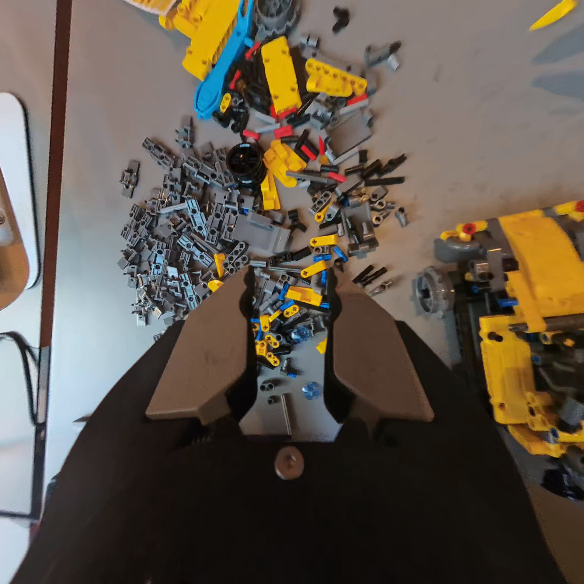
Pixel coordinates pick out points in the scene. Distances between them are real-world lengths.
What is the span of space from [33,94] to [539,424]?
1.784 feet

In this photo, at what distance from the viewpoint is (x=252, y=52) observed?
21.9cm

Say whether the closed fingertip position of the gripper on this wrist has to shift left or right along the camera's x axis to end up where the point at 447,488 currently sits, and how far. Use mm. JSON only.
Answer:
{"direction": "right", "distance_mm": 30}

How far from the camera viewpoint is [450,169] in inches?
7.73

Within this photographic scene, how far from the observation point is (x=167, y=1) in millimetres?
215

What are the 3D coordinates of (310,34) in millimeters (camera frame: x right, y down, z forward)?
(16, -221, 211)

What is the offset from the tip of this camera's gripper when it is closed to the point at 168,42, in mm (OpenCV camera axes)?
(-120, -228, 86)

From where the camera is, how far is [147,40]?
24.3 centimetres

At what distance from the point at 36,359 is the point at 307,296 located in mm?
354

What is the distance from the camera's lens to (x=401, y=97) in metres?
0.200

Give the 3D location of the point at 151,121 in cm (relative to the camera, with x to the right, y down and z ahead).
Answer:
(-14.3, -17.4, 24.9)

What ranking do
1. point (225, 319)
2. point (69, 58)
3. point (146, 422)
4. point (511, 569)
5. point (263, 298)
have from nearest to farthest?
1. point (511, 569)
2. point (146, 422)
3. point (225, 319)
4. point (263, 298)
5. point (69, 58)

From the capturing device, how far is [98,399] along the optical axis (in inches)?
11.46

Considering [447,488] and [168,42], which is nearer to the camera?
[447,488]

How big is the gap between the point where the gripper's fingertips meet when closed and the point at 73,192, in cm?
29.2

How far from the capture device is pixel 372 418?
63mm

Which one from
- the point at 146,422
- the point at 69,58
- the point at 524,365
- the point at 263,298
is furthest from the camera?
the point at 69,58

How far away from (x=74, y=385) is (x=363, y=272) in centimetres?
36.1

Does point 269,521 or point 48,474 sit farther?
point 48,474

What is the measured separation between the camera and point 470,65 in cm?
18.8

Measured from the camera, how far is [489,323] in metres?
0.164

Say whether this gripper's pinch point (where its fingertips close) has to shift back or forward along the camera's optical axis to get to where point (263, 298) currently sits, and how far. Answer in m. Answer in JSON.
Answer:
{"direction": "forward", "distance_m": 0.085}

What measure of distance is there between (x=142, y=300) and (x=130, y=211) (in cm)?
9.1

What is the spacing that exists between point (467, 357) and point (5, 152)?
0.521 meters

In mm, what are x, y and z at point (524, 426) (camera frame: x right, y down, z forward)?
(154, 90, 163)

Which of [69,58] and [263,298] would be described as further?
[69,58]

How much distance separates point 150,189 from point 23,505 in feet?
1.501
